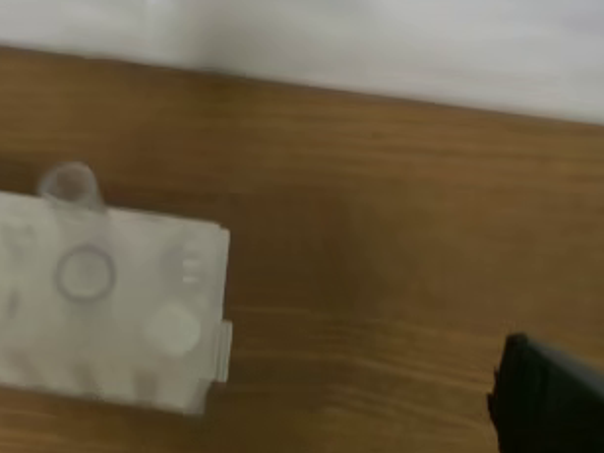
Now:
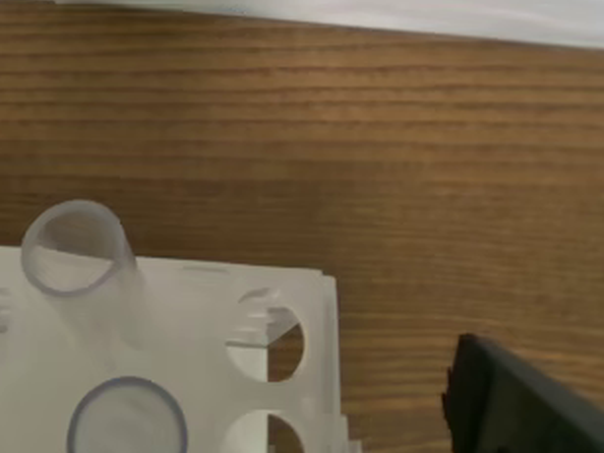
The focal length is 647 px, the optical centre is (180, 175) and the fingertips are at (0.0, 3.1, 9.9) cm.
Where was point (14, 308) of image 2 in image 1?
[35, 235]
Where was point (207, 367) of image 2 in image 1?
[145, 277]
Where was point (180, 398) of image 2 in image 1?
[115, 266]
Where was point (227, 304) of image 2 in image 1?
[160, 242]
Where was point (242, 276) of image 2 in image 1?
[172, 226]
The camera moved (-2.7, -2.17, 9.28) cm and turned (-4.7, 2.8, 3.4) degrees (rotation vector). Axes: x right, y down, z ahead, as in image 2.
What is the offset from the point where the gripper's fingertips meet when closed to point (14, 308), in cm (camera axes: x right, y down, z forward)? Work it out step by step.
In image 1: (35, 235)
Lens distortion: small
With the camera's turn undone = (35, 235) rotated by (4.7, -2.8, -3.4) degrees = (4, 192)
Disparity in y = 192 - 308 = -116 px
Pixels from centre = 192 - 175 = 17 px
Depth = (focal length · move down - pixels from centre · move ahead) / disparity = (647 · (-2.17) - 17 · 9.28) / (-116) = (-1403.99 - 157.76) / (-116) = -1561.75 / (-116) = 13.5 cm
Right of the camera = (x - centre x) · depth / focal length = (14 - 180) · 13.5 / 647 = -3.5 cm
Down from the camera = (y - centre y) · depth / focal length = (308 - 175) · 13.5 / 647 = 2.8 cm
From the fingertips = (right, down, depth) - fingertips = (-3.5, 2.8, 13.5) - (0.0, 3.1, 9.9) = (-3.5, -0.3, 3.6) cm
Between the fingers? no
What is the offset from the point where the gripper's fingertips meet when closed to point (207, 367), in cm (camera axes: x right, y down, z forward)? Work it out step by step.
In image 1: (145, 277)
Lens distortion: small
With the camera's turn undone = (145, 277) rotated by (4.7, -2.8, -3.4) degrees = (118, 226)
Disparity in y = 226 - 367 = -141 px
Pixels from centre = 226 - 175 = 51 px
Depth = (focal length · move down - pixels from centre · move ahead) / disparity = (647 · (-2.17) - 51 · 9.28) / (-141) = (-1403.99 - 473.28) / (-141) = -1877.27 / (-141) = 13.3 cm
Right of the camera = (x - centre x) · depth / focal length = (207 - 180) · 13.3 / 647 = 0.6 cm
Down from the camera = (y - centre y) · depth / focal length = (367 - 175) · 13.3 / 647 = 3.9 cm
From the fingertips = (right, down, depth) - fingertips = (0.6, 3.9, 13.3) - (0.0, 3.1, 9.9) = (0.6, 0.8, 3.4) cm
Between the fingers? no
